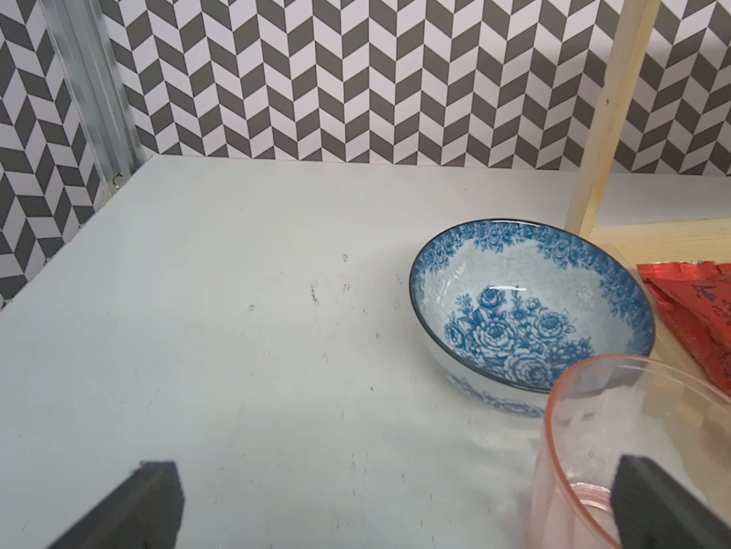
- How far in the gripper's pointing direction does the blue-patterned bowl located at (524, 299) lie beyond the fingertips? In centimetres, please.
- 16.6 centimetres.
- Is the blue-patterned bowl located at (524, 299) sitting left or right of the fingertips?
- Right.
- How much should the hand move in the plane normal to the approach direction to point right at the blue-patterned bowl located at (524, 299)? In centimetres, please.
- Right by 9.1 centimetres and down by 8.3 centimetres.
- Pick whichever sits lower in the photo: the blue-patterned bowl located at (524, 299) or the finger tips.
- The finger tips.
